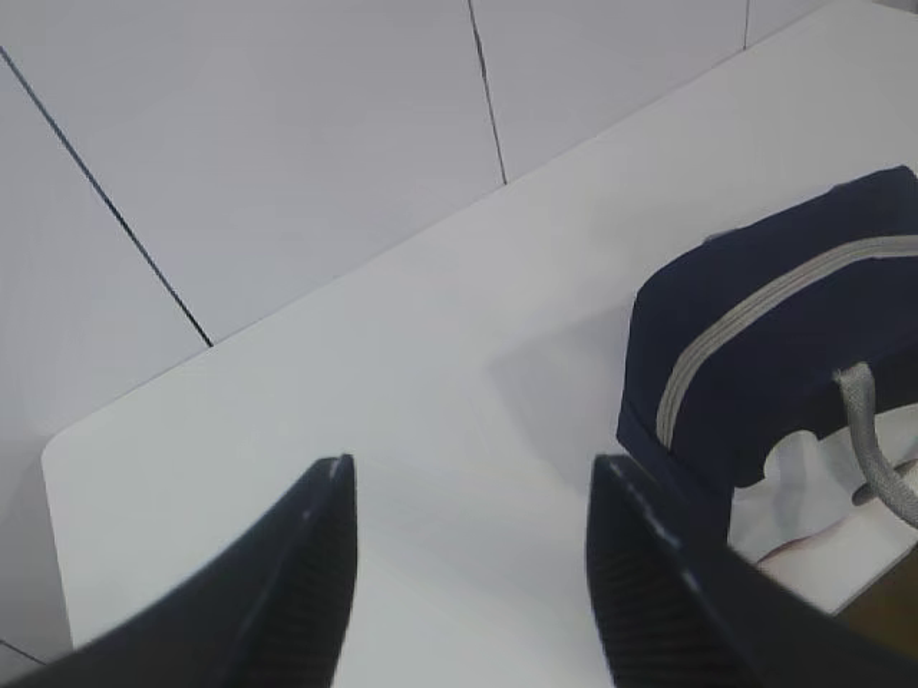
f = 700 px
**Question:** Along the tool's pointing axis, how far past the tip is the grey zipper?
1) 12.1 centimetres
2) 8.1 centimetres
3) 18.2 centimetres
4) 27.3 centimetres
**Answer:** 4

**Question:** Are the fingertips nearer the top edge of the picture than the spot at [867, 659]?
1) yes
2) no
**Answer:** 1

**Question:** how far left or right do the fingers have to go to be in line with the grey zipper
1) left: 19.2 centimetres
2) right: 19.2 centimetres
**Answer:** 2

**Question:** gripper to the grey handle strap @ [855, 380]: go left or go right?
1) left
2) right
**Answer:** 2

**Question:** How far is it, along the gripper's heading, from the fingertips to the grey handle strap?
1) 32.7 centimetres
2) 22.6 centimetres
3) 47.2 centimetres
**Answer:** 2

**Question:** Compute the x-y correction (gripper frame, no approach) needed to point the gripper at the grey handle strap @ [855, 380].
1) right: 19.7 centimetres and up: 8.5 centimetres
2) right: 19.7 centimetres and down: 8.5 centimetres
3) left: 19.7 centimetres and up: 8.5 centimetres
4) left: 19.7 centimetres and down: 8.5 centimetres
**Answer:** 2

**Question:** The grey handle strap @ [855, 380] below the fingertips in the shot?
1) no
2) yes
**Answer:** 1

